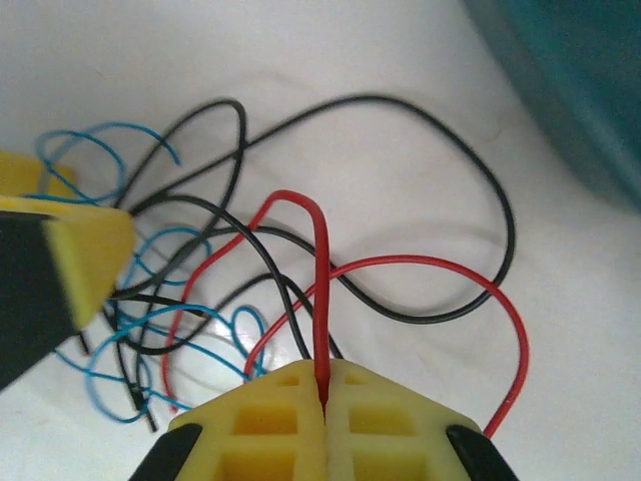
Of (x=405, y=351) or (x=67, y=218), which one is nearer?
(x=67, y=218)

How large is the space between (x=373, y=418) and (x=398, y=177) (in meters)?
0.11

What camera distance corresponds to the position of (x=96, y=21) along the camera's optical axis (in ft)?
0.60

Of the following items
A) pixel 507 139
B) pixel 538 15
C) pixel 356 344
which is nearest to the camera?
pixel 538 15

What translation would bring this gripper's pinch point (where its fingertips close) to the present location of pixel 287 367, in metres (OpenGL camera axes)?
(-0.008, 0.006, 0.008)

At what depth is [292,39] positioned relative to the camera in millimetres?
163

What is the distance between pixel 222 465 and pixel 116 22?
0.649 feet

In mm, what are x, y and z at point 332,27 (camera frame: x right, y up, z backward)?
(5, 86, -159)

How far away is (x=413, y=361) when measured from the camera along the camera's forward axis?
0.555ft

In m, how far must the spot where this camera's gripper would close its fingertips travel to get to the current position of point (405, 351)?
0.09

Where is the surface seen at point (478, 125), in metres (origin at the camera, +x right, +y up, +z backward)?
(0.062, 0.044, -0.151)

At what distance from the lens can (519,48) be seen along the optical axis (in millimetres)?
98

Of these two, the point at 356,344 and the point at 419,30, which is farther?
the point at 356,344

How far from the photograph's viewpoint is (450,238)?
6.27 inches

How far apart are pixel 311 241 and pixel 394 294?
0.04 meters

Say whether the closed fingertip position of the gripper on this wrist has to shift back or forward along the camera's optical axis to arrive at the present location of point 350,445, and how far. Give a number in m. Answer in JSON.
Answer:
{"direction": "back", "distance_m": 0.035}

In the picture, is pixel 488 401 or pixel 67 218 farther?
pixel 488 401

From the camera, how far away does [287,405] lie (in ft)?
0.23

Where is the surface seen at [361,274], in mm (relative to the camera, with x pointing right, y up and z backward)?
(18, -14, -169)

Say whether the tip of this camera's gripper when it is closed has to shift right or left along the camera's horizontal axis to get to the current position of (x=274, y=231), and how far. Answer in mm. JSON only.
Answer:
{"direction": "left", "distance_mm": 20}

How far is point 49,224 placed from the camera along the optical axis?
103 millimetres

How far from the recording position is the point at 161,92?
0.589ft

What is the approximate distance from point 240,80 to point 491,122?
105 mm

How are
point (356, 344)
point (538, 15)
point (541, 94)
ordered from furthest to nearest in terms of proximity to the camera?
point (356, 344)
point (541, 94)
point (538, 15)

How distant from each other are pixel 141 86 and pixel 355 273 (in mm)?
130

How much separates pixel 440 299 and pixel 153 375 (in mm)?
147

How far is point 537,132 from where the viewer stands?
0.15 m
